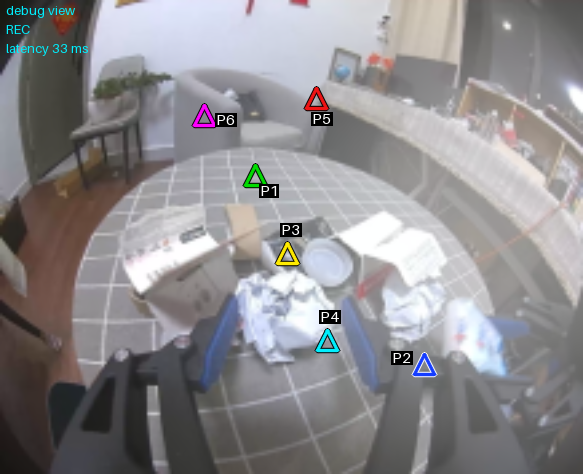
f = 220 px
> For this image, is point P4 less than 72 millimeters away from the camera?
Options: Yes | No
No
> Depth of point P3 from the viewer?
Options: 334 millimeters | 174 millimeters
174 millimeters
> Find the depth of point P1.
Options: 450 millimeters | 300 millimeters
300 millimeters
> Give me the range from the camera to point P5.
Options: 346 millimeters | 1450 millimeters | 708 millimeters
1450 millimeters
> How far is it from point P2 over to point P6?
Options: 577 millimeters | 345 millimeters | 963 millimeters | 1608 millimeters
963 millimeters
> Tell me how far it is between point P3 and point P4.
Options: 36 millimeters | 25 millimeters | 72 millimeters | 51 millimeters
72 millimeters
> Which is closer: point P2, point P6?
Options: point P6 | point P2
point P2
